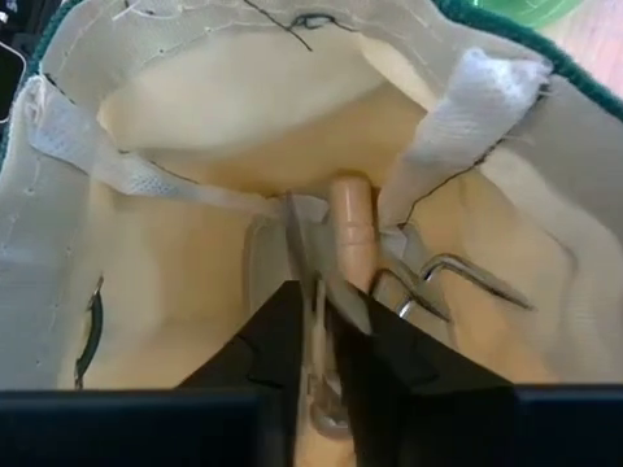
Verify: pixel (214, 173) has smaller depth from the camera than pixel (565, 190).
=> nope
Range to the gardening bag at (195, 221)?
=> 11.5 cm, roughly.
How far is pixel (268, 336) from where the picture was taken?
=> Pixel (268, 336) sits about 7.4 cm away.
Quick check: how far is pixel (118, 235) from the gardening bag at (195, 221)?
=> Somewhere around 2.5 cm.
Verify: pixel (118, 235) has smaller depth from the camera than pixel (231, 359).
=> nope
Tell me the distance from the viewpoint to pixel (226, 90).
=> Close to 9.0 cm.
